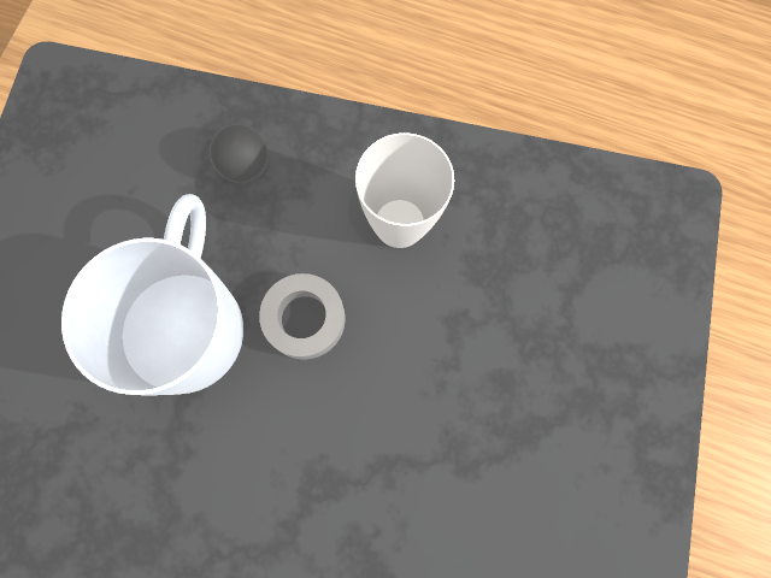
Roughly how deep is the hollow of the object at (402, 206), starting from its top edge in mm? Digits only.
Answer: 80
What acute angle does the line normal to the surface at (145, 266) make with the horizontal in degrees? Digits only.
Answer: 3
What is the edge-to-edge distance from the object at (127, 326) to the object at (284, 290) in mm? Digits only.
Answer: 13
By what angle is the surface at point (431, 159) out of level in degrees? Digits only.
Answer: 85
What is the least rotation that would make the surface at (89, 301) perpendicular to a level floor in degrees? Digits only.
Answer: 2
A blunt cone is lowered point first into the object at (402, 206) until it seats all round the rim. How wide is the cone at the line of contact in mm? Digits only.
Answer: 55
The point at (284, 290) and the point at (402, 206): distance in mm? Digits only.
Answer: 104
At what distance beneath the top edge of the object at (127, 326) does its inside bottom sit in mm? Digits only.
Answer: 70
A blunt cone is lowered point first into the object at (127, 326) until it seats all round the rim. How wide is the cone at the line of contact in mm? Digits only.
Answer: 86
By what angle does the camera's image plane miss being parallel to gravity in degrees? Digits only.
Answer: 78
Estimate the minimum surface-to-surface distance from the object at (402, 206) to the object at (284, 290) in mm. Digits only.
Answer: 46
